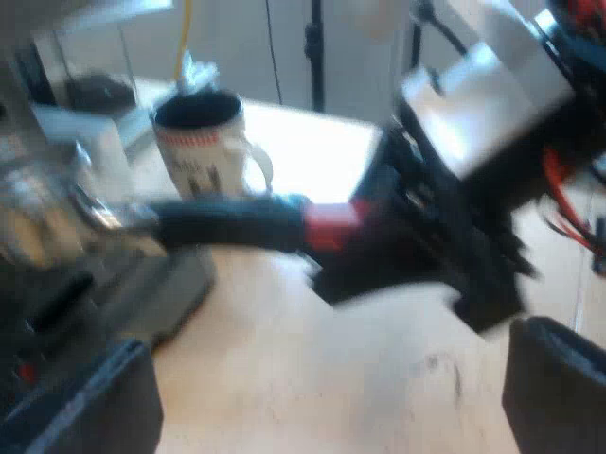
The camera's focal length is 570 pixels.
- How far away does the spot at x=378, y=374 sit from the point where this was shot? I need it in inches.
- 16.0 inches
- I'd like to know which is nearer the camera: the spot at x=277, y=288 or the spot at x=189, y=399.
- the spot at x=189, y=399
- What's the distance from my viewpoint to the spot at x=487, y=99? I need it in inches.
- 8.2 inches
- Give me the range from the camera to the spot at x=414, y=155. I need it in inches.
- 9.2 inches
